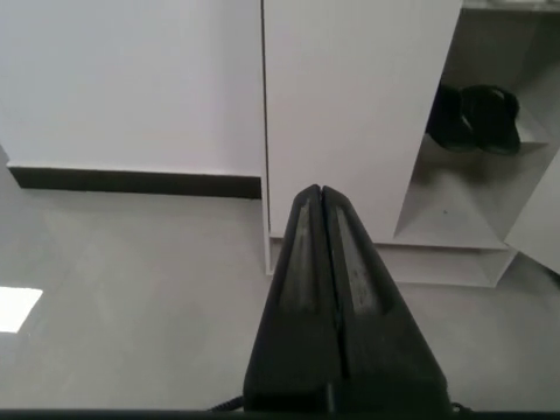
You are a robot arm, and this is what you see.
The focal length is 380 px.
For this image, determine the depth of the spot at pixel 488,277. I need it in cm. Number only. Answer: 78.5
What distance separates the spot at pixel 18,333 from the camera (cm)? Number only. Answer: 75.6
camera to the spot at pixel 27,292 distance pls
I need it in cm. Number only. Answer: 80.8
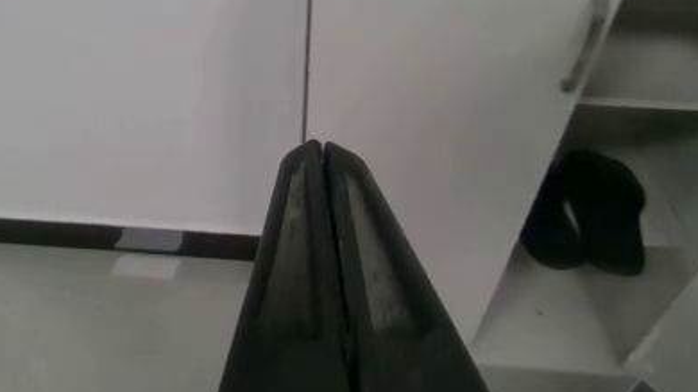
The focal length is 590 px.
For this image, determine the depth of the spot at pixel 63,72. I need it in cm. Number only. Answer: 78.2
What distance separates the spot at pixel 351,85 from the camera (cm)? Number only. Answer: 54.7
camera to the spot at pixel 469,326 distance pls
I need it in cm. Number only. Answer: 78.7
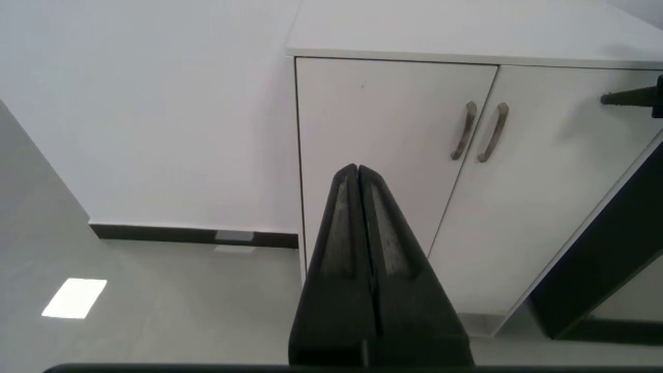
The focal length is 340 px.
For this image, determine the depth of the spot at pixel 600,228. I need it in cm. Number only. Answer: 74.0
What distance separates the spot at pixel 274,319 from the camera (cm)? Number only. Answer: 91.6
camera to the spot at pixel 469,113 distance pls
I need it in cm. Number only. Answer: 46.9
